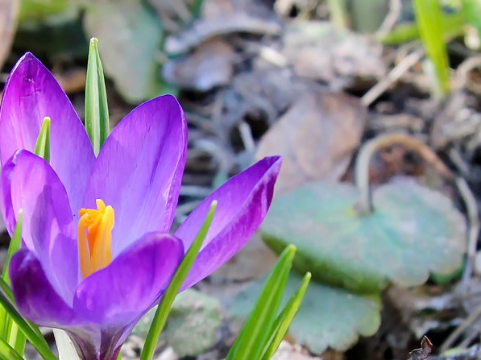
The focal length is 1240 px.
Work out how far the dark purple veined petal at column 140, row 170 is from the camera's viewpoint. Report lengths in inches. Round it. 9 in
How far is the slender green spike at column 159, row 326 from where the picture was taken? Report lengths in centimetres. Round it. 22 cm
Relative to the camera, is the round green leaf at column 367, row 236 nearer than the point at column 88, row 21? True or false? true
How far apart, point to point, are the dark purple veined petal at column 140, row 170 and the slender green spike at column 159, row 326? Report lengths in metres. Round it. 0.03 m
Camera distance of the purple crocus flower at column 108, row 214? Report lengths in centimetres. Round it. 21 cm
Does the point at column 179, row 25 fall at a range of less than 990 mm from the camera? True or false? true
